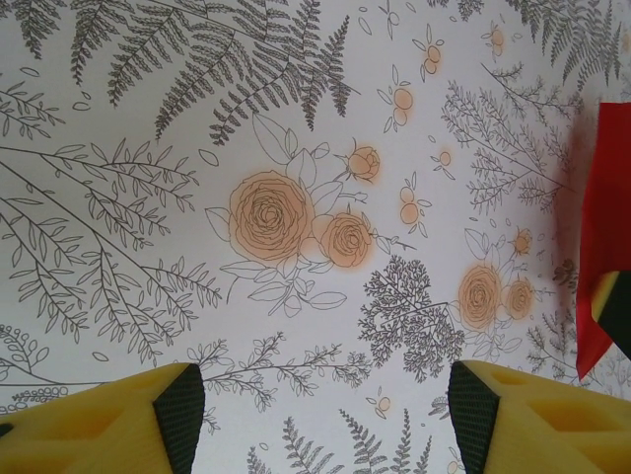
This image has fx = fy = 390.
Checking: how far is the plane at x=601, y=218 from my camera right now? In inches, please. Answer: 10.6 in
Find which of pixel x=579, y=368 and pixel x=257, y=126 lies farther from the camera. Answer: pixel x=579, y=368
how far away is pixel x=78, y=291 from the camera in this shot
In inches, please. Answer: 5.3 in
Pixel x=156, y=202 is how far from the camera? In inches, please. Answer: 5.8 in
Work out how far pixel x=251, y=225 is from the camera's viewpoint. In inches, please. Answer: 6.5 in
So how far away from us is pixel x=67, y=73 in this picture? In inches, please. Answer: 5.2 in
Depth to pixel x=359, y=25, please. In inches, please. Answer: 7.5 in
